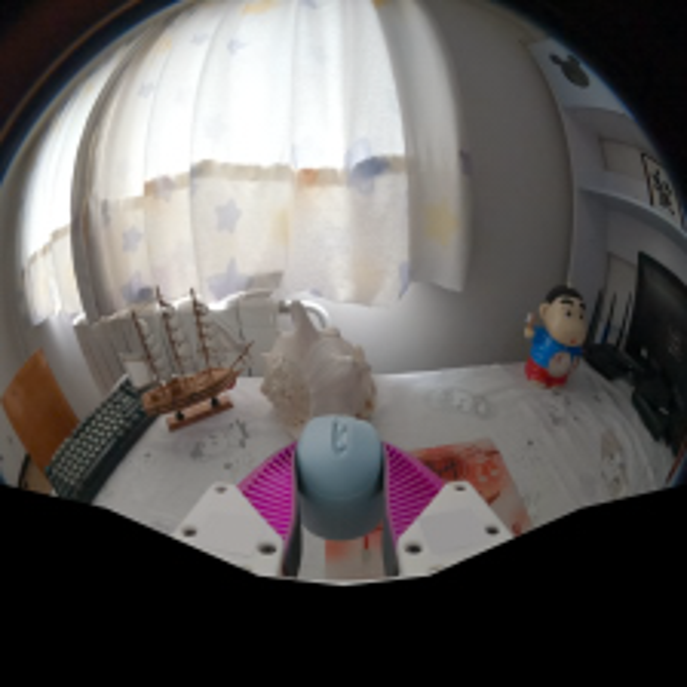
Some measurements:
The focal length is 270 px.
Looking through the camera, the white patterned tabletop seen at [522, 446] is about three hundred thirty-five millimetres away.
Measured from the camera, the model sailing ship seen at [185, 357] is three hundred fifty-four millimetres away.
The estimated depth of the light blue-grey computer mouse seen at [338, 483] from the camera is one hundred seven millimetres.
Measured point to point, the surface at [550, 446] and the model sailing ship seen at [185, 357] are six hundred seven millimetres apart.
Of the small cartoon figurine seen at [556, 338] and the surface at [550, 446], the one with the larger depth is the small cartoon figurine seen at [556, 338].
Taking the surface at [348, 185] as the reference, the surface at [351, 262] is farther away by eighty-two millimetres.
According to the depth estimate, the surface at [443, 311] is six hundred ninety-one millimetres from the camera.
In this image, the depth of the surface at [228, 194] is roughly five hundred eight millimetres.
